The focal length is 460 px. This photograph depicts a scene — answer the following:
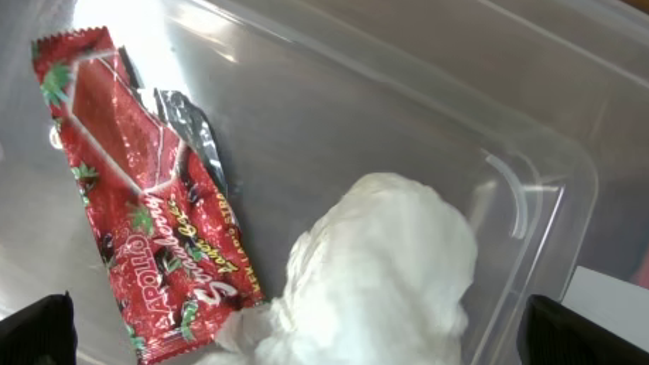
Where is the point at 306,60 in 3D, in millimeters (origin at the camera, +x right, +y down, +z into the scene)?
(-8, -54, 200)

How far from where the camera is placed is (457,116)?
206 mm

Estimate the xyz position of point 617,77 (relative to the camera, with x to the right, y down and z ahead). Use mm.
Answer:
(134, -49, 214)

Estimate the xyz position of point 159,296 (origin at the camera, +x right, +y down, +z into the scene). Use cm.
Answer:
(-6.5, 4.5, 18.0)

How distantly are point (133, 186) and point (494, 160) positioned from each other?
15.4 centimetres

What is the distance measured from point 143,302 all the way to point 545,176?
17.9 centimetres

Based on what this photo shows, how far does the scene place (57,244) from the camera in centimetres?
18.8

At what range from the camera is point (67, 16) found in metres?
0.19

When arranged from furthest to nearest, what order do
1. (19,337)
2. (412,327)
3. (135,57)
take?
(135,57) > (412,327) > (19,337)

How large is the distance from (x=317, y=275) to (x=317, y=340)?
25 millimetres

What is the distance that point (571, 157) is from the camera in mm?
211

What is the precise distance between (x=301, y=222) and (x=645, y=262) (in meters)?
0.15

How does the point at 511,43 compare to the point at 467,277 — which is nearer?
the point at 467,277

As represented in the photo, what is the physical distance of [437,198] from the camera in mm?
169

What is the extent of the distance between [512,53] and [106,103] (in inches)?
6.97

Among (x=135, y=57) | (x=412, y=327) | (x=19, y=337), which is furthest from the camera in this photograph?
(x=135, y=57)

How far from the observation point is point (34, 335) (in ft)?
0.27

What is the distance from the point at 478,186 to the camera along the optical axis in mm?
206

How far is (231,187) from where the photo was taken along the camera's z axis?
0.20m

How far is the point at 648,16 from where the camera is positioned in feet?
0.71

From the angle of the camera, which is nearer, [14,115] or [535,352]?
[535,352]

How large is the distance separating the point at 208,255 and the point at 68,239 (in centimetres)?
6.2

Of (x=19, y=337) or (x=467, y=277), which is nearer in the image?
(x=19, y=337)
